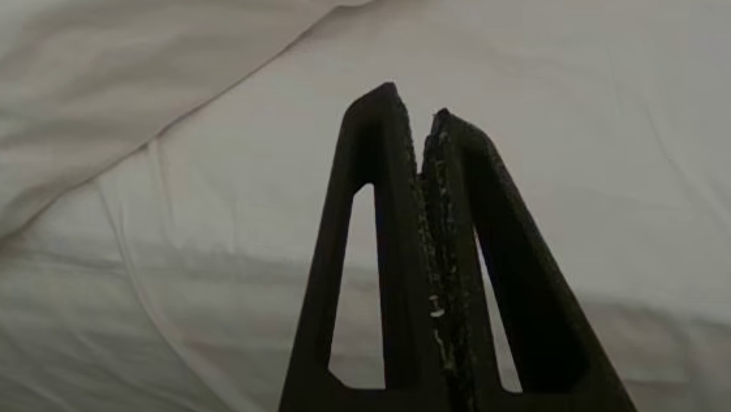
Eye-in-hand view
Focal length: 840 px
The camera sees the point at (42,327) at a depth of 48.4 centimeters.
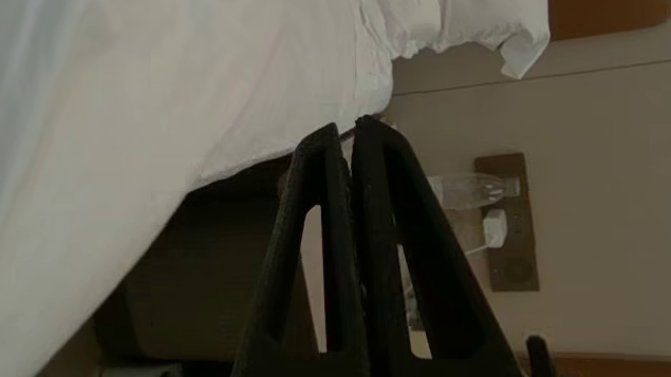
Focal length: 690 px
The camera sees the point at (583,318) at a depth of 126.0 centimeters.
